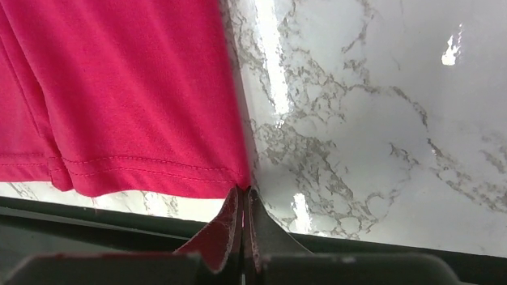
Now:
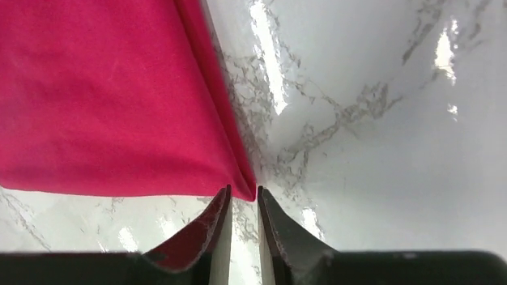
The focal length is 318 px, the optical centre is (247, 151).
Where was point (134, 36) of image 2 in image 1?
out of view
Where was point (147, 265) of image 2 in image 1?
on the gripper
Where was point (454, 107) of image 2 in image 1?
out of view
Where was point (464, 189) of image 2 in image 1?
out of view
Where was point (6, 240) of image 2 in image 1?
out of view
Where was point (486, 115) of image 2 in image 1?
out of view
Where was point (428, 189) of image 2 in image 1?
out of view
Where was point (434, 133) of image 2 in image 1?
out of view
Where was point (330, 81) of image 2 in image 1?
out of view
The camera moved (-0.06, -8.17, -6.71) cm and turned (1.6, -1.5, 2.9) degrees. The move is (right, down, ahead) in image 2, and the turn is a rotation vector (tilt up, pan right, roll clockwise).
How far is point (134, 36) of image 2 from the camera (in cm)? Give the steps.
In image 1: out of view, so can't triangulate
Depth ≈ 13.8 cm
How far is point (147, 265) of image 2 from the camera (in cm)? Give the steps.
In image 1: it moves with the camera, so can't triangulate
Depth ≈ 3.7 cm
